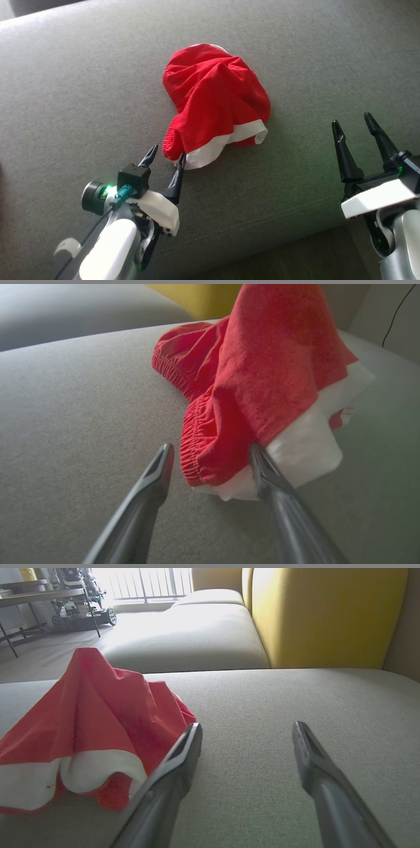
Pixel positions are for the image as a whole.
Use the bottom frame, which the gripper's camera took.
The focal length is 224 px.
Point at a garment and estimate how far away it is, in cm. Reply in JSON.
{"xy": [84, 728], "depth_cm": 18.5}
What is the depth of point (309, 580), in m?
0.529
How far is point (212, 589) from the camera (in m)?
2.419
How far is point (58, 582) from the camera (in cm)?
235.6
